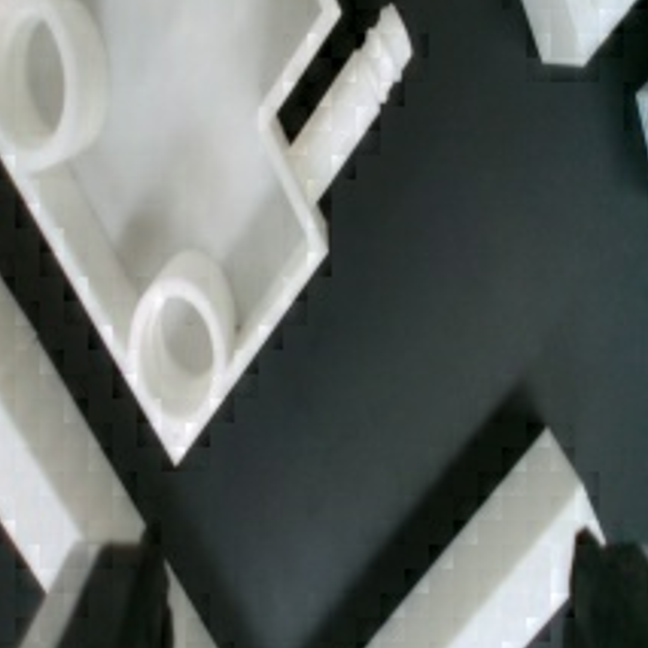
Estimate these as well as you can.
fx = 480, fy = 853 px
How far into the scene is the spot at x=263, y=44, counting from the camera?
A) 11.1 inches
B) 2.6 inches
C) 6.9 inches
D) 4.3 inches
C) 6.9 inches
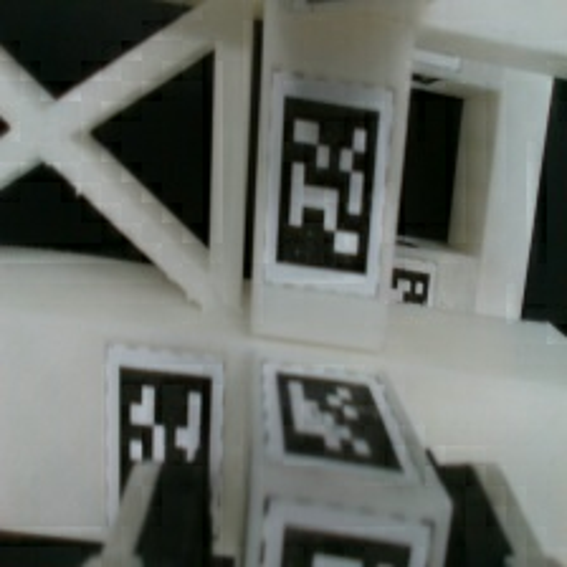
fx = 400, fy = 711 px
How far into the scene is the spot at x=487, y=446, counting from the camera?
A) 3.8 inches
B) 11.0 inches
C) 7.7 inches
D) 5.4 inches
A) 3.8 inches
